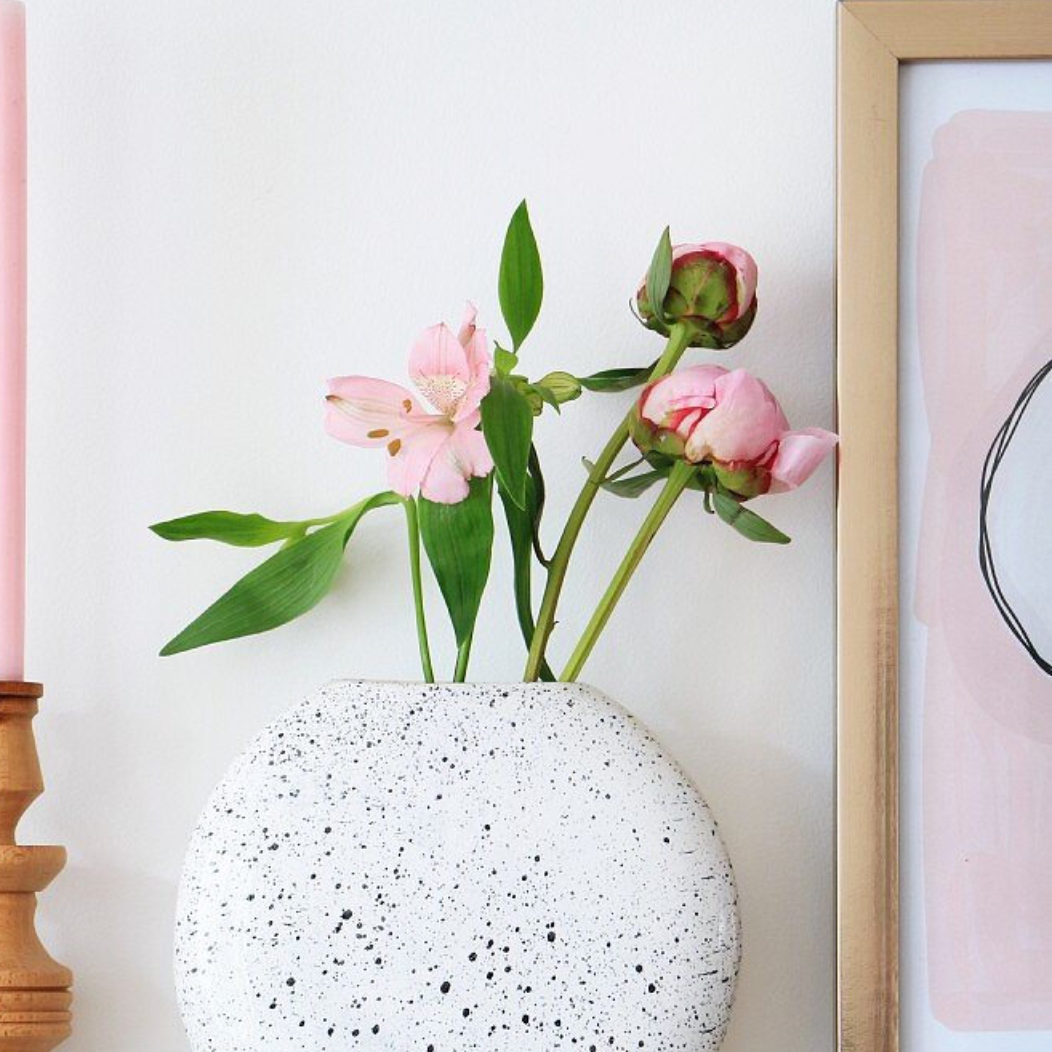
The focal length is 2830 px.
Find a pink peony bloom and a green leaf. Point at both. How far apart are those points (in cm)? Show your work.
Pink peony bloom: at (729, 431), depth ≈ 99.1 cm
Green leaf: at (279, 585), depth ≈ 104.5 cm
Gap in the image plane ≈ 17.0 cm
Depth gap = 104.5 - 99.1 = 5.4 cm
Total distance = √(gap in the image plane² + depth gap²) = √(17.0² + 5.4²) = 17.8 cm
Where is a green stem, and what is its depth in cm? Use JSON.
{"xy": [585, 506], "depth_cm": 102.6}
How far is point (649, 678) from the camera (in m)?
1.073
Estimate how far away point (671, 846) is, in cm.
97.9
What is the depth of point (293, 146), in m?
1.109
